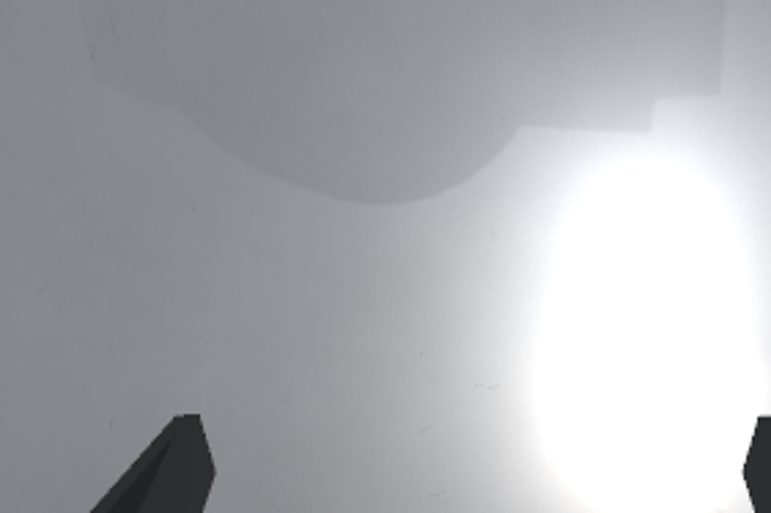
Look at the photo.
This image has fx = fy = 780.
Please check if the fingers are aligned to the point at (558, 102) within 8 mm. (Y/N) N
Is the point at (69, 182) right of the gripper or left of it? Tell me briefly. Confirmed: left.
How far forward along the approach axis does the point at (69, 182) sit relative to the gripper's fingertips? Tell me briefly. 124 mm or so.
